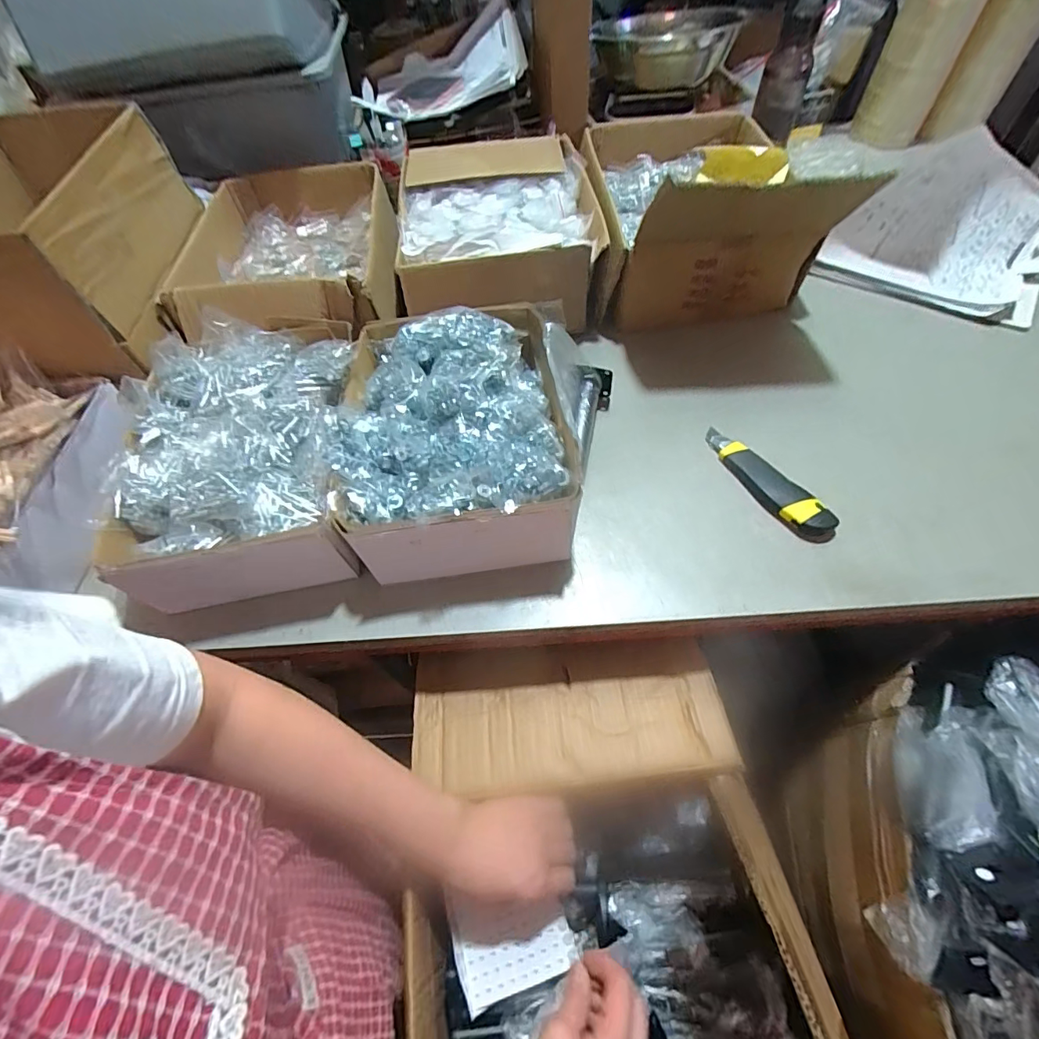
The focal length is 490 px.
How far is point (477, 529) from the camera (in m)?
0.466
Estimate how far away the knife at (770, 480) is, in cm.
54.1
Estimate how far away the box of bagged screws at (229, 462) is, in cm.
53.0
